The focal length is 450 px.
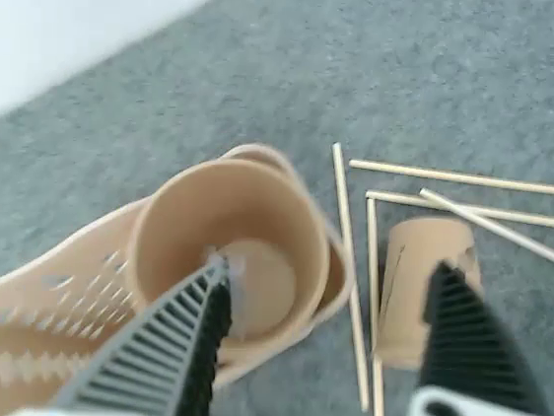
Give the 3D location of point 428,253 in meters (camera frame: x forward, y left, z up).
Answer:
(0.254, -0.085, -0.026)

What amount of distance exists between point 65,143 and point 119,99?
5.2cm

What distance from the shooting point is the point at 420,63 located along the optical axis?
0.328 metres

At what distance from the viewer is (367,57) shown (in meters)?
0.325

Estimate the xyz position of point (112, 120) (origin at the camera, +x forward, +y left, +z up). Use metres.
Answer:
(0.336, 0.123, 0.065)

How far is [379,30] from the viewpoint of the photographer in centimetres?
33.1

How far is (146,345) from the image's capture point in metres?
0.096

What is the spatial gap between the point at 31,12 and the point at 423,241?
306mm

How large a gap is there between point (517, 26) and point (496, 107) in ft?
0.230

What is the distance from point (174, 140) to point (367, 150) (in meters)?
0.139

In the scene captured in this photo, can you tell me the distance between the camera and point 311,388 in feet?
0.924

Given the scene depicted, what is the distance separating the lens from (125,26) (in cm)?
34.2

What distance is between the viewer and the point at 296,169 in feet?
1.010

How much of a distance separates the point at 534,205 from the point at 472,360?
10.49 inches

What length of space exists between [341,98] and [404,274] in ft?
0.437

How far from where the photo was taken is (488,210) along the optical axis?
1.020ft

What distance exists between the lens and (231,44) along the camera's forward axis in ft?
1.050

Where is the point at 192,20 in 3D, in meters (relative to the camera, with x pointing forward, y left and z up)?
(0.327, 0.061, 0.137)
